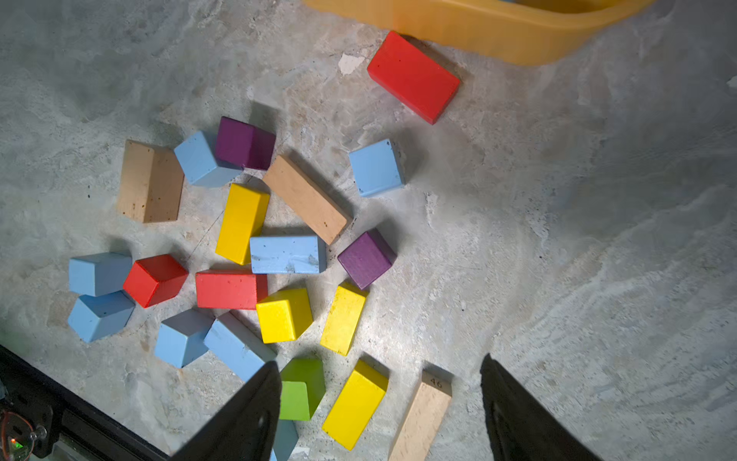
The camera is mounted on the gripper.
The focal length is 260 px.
Does pushing the gripper 200 millimetres ahead make its fingertips overshoot the blue cube at (182, 330)? True or false?
True
Assess: does a 100 millimetres forward motion of the gripper leave the fingertips short of the light-blue cube at (208, 171)? True or false?
True
camera-relative depth of the yellow tub at (528, 32) versus the light-blue cube at (208, 171): closer or farther?
Closer
